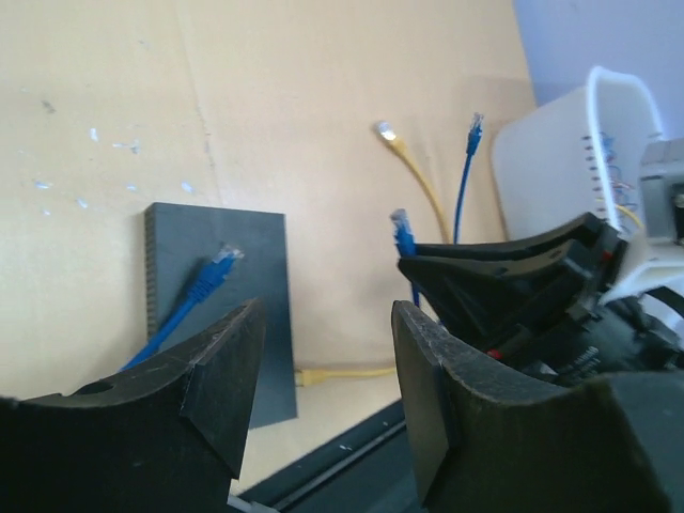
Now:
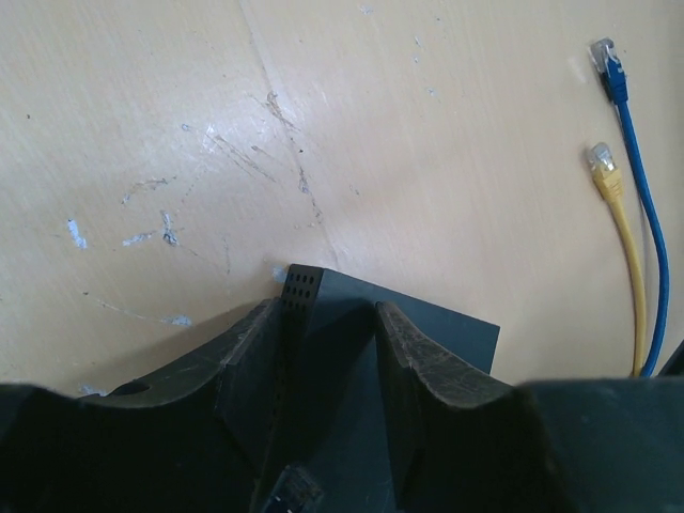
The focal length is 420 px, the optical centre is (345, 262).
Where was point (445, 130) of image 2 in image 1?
[294, 149]
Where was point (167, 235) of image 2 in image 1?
[133, 148]
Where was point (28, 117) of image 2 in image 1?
[88, 85]
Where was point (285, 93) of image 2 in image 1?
[205, 108]
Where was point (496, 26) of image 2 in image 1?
[333, 109]
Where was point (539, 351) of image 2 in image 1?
[354, 297]
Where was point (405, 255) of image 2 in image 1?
[261, 203]
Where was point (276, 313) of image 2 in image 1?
on the gripper
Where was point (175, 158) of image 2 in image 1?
[145, 119]
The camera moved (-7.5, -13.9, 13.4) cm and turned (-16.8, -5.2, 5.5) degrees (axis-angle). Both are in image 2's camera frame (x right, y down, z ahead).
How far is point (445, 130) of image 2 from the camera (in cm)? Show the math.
Match in image 1: (294, 149)
Lens distortion: small
With the camera's turn undone = (294, 149) rotated by (16.8, 5.2, -5.5) degrees = (310, 7)
Disparity in x = 310 - 445 = -135 px
Pixels from centre = 310 - 345 = -35 px
Depth = (focal length · move right - pixels from centre · move ahead) / disparity = (420 · (-7.5) - (-35) · 13.4) / (-135) = (-3150 - (-469)) / (-135) = -2681 / (-135) = 19.9 cm
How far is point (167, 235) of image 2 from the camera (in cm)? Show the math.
Match in image 1: (133, 148)
Lens distortion: small
With the camera's turn undone = (133, 148) rotated by (16.8, 5.2, -5.5) degrees = (139, 31)
Disparity in y = 31 - 235 = -204 px
Pixels from centre = 31 - 262 = -231 px
Depth = (focal length · move down - pixels from centre · move ahead) / disparity = (420 · (-13.9) - (-231) · 13.4) / (-204) = (-5838 - (-3095.4)) / (-204) = -2742.6 / (-204) = 13.4 cm
